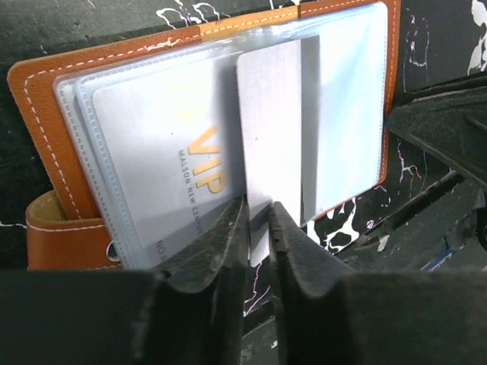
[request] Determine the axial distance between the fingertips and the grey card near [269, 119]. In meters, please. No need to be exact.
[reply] 0.02 meters from the fingertips.
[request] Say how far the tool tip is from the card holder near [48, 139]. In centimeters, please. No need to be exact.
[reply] About 8 centimeters straight-line.
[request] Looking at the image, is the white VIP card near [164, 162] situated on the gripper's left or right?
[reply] My answer: left.
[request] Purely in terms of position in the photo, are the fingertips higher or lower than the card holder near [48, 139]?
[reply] The fingertips are lower in the photo.
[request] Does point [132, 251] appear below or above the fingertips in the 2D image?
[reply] In the 2D image, point [132, 251] is below the fingertips.
